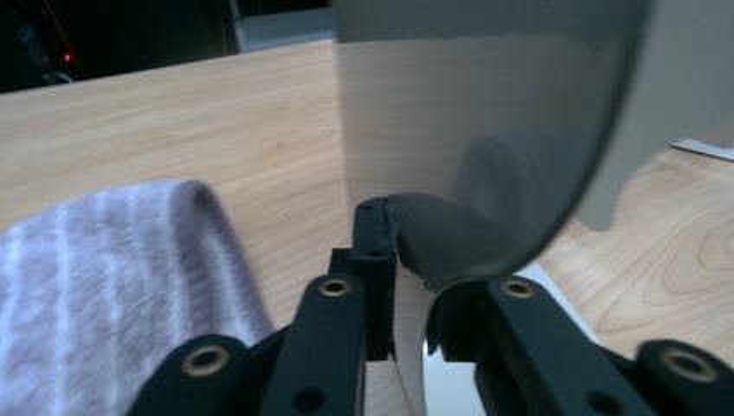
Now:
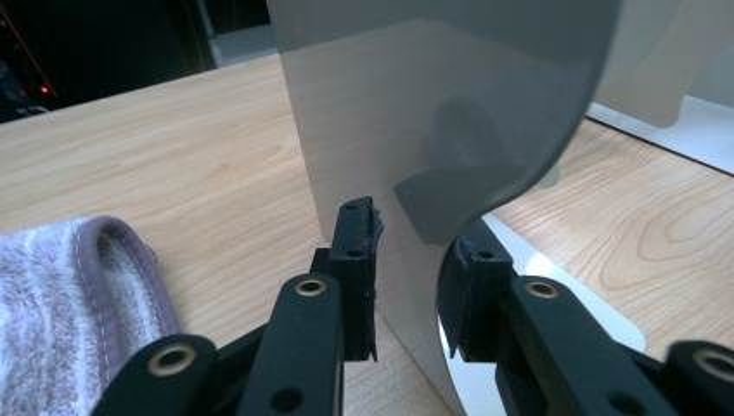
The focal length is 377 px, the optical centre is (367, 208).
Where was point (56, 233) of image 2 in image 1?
[157, 191]
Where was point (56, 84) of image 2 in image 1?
[79, 53]
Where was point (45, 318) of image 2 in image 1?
[145, 270]
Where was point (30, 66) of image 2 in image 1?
[56, 33]
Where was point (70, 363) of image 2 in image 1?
[166, 315]
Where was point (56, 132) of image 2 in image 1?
[108, 98]
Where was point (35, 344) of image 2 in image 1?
[138, 293]
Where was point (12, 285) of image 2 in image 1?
[115, 237]
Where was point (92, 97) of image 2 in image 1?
[114, 69]
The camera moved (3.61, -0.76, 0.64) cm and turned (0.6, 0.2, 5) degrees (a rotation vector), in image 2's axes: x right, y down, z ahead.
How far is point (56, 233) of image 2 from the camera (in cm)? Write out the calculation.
Match in image 1: (157, 191)
Lens distortion: small
Corrected for the turn = (157, 191) rotated by (-0.6, -0.2, -5) degrees = (155, 213)
Parallax in x = 155 - 56 = 99 px
Pixels from centre = 155 - 367 = -212 px
Depth = (focal length * move right - pixels from centre * move ahead) / parallax = (377 * 3.61 - (-212) * 0.64) / 99 = (1360.97 - (-135.68)) / 99 = 1496.65 / 99 = 15.1 cm
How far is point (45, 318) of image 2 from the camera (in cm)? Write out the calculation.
Match in image 1: (145, 270)
Lens distortion: small
Corrected for the turn = (145, 270) rotated by (-0.6, -0.2, -5) degrees = (149, 293)
Parallax in x = 149 - 45 = 104 px
Pixels from centre = 149 - 367 = -218 px
Depth = (focal length * move right - pixels from centre * move ahead) / parallax = (377 * 3.61 - (-218) * 0.64) / 104 = (1360.97 - (-139.52)) / 104 = 1500.49 / 104 = 14.4 cm
